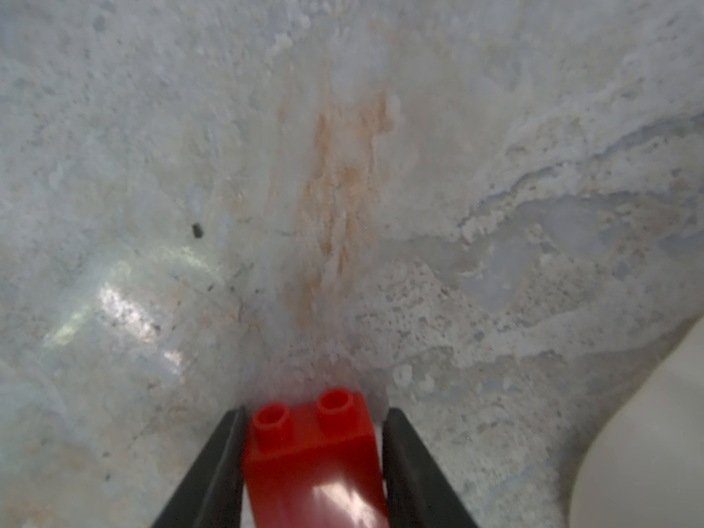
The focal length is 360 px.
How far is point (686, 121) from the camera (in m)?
0.095
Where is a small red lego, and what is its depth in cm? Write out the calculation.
Location: (312, 474)
Edges: (244, 478), (378, 459)
Apparent span = sqrt((378 - 244)^2 + (478 - 459)^2) = 135 px
Physical span ≈ 3.0 cm
Depth = focal length * physical span / apparent span = 360 * 3.0 / 135 = 8.0 cm
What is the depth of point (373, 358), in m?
0.098
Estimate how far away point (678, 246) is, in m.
0.100
